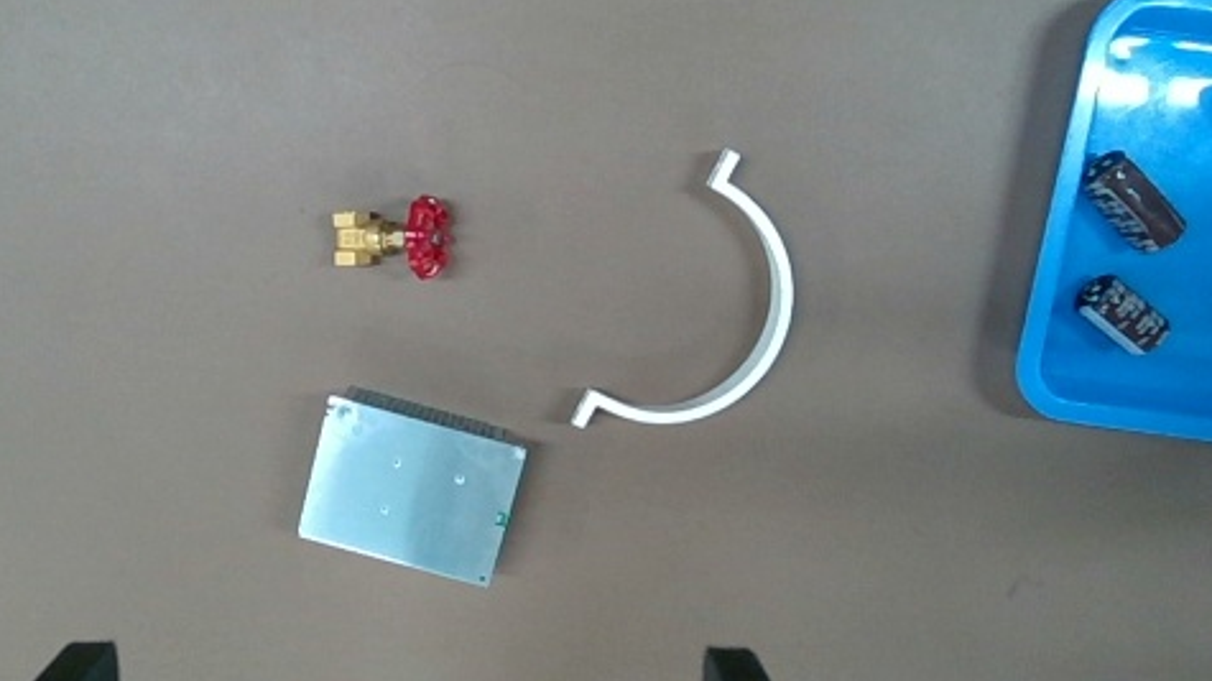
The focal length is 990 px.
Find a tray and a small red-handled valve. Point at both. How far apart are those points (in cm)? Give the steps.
Tray: pixel (1182, 62), depth ≈ 59.9 cm
Small red-handled valve: pixel (366, 238), depth ≈ 62.5 cm
Difference across the image ≈ 51.2 cm
Depth difference = 62.5 − 59.9 = 2.6 cm
Total distance = √(difference across the image² + depth difference²) = √(51.2² + 2.6²) = 51.3 cm
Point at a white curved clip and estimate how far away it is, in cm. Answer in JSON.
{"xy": [779, 317], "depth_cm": 62.1}
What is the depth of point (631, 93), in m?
0.623
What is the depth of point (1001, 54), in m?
0.606
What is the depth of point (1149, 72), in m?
0.601
